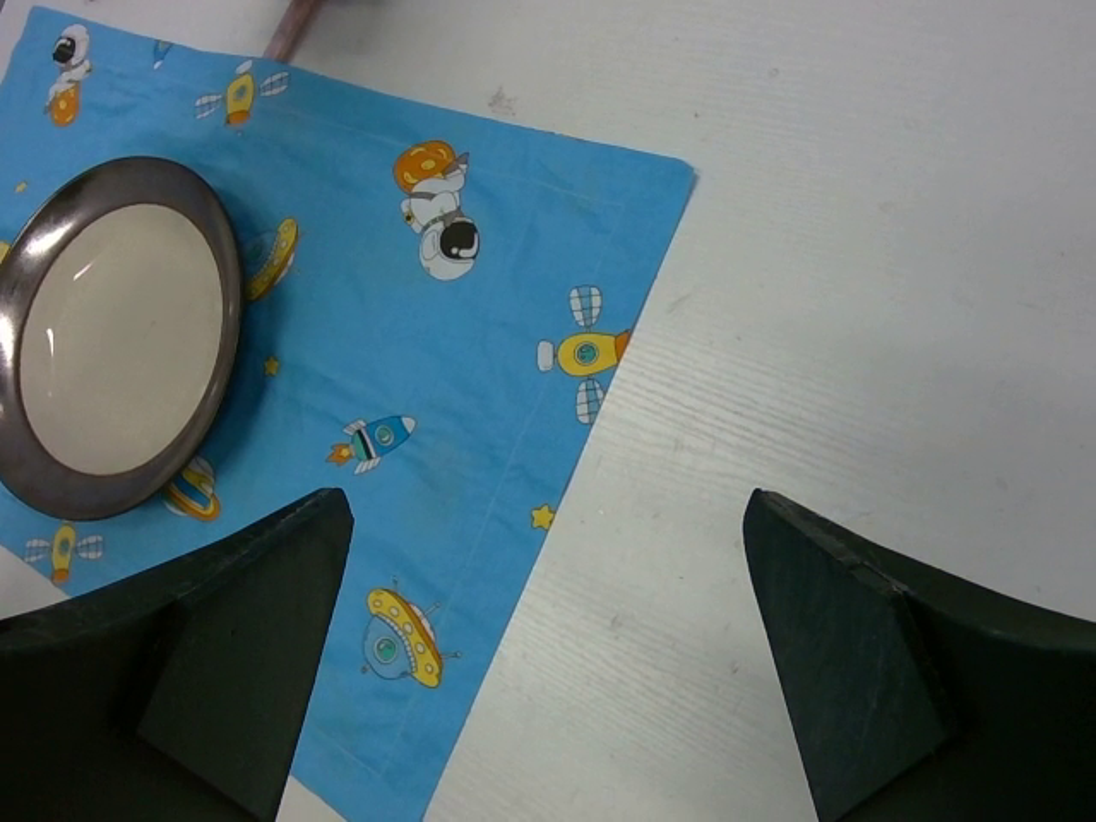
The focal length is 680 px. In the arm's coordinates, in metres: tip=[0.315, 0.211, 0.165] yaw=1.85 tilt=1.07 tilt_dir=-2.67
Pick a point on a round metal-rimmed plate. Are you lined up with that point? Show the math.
Round metal-rimmed plate: pixel (117, 334)
Going straight down, the gripper lands at: (669, 516)
Offset right in the image: about -0.338 m
Offset up in the image: about 0.115 m
Image right, in the arm's axes = (cos(yaw), sin(yaw)) = (cos(1.85), sin(1.85)) = (-0.276, 0.961)
Image up, in the arm's axes = (-sin(yaw), cos(yaw)) = (-0.961, -0.276)
Move = offset right * image right + offset up * image up = -0.338 * (-0.276, 0.961) + 0.115 * (-0.961, -0.276) = (-0.017, -0.357) m
Target = tip + move = (0.315, 0.211) + (-0.017, -0.357) = (0.298, -0.146) m
Distance to move = sqrt((-0.017)^2 + (-0.357)^2) = 0.357 m
Lined up (within 0.02 m)? 0.357 >= 0.02, so no
